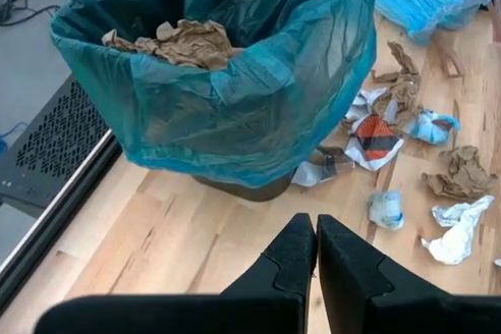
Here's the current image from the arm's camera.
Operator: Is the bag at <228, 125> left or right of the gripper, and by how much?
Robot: 1.9 inches left
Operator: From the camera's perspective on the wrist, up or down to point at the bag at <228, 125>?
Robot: up
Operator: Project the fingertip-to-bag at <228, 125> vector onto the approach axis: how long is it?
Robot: 4.8 inches
